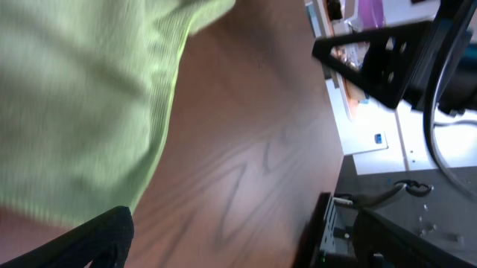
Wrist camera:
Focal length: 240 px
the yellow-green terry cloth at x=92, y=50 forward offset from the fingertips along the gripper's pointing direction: 99 mm
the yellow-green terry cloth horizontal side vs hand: Left
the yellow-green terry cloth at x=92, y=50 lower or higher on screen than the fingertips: Higher
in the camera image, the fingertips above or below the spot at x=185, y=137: Below
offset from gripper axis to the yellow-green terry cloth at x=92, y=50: 99 mm to the left / 52 mm up
